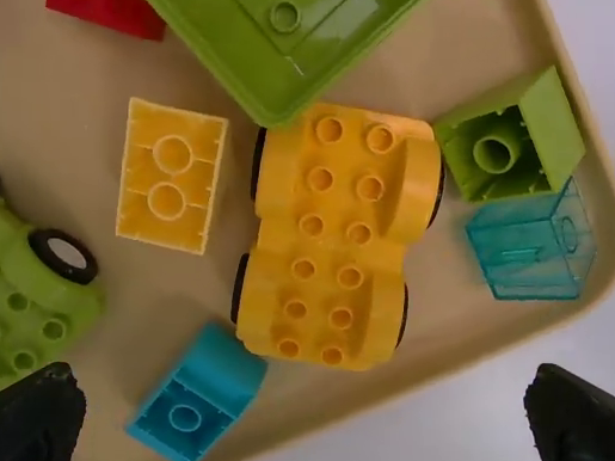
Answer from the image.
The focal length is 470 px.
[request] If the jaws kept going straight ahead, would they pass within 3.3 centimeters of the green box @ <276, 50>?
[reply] No.
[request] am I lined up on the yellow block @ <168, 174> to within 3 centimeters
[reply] No.
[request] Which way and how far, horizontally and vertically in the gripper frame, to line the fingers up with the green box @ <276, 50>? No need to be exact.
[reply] Left by 1 centimeter, then up by 6 centimeters.
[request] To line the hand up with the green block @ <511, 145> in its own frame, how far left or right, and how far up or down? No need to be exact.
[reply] Right by 7 centimeters, then up by 3 centimeters.
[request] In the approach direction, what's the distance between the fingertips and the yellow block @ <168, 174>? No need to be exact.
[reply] About 8 centimeters.
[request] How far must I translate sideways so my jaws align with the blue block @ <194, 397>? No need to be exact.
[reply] Left by 4 centimeters.
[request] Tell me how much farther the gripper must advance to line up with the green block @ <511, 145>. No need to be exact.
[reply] About 7 centimeters.
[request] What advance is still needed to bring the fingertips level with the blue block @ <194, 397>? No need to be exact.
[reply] About 7 centimeters.
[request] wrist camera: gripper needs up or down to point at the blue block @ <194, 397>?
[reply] Down.
